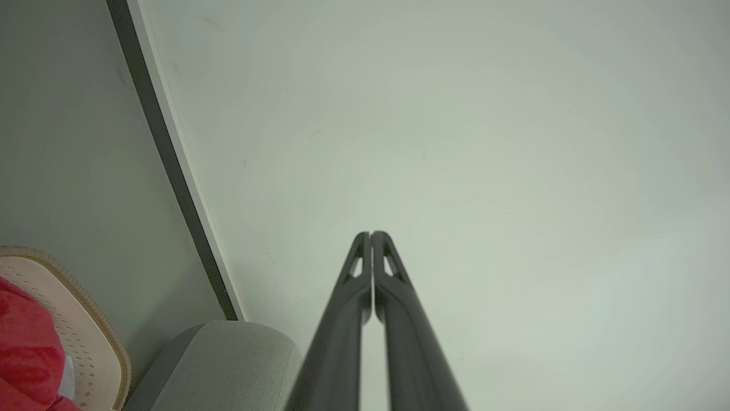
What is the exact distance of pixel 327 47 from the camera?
0.512m

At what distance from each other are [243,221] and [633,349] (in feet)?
4.672

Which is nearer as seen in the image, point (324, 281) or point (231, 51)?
point (231, 51)

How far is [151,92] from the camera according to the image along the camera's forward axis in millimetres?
551

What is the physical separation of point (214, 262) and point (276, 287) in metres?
0.196

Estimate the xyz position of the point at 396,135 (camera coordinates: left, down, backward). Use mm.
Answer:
(-64, -179, -598)

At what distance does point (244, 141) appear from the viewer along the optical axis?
0.612 m

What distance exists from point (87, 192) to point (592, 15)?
37.55 inches

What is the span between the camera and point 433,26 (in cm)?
49.1

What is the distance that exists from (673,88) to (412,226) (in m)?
0.606

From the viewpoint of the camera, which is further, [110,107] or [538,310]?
[538,310]

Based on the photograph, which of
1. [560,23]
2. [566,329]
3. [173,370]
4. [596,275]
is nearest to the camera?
[560,23]

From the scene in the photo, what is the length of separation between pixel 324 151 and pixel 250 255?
0.388 m

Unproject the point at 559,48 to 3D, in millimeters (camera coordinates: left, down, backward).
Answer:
(-359, -317, -500)

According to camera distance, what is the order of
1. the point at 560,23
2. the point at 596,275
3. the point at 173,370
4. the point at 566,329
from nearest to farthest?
1. the point at 560,23
2. the point at 173,370
3. the point at 596,275
4. the point at 566,329

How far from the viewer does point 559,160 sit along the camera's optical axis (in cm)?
61.3

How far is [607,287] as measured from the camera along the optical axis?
2.662ft

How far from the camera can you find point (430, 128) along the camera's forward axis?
1.934 feet

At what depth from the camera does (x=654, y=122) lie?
1.817 ft

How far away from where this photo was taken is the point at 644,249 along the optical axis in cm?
72.8

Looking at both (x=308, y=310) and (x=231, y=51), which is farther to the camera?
(x=308, y=310)

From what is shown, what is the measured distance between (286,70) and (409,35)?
0.241 metres

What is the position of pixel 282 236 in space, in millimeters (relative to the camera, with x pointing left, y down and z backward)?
(228, 50, -751)
